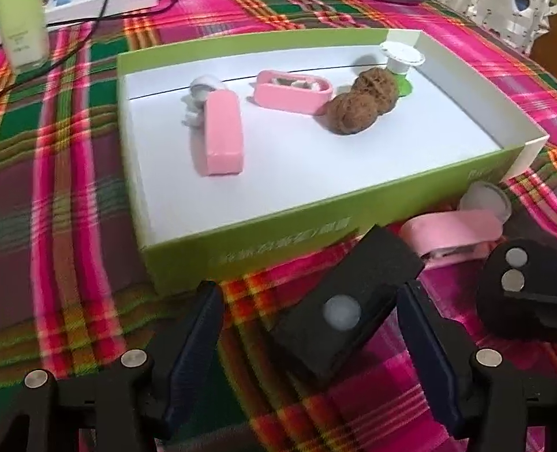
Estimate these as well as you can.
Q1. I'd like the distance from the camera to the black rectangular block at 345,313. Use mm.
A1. About 118 mm.

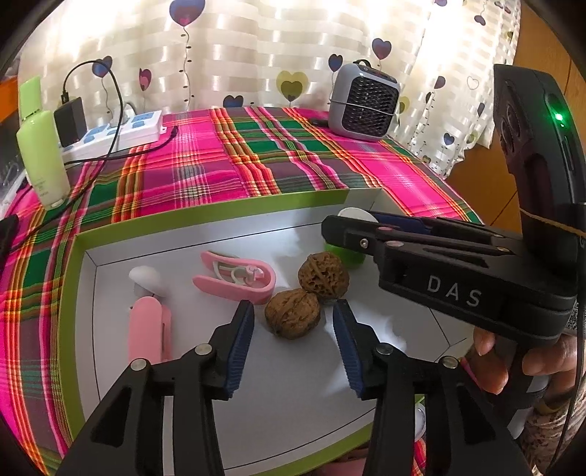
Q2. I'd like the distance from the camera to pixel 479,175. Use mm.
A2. About 678 mm.

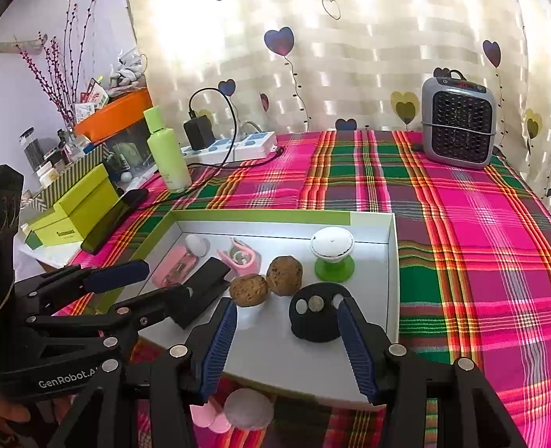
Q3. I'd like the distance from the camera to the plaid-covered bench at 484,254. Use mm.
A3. About 163 mm.

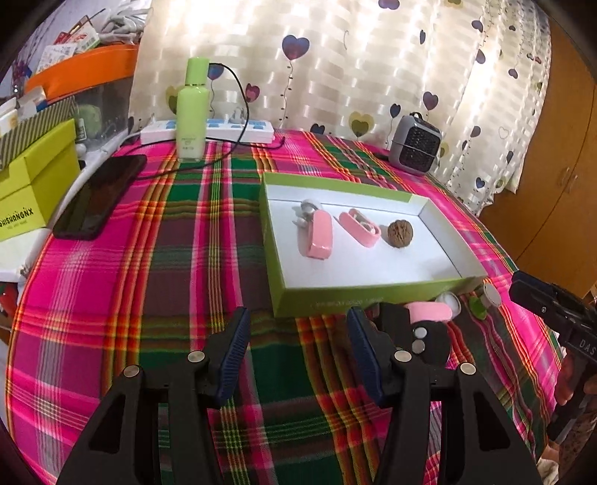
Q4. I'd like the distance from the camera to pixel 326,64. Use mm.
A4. About 401 mm.

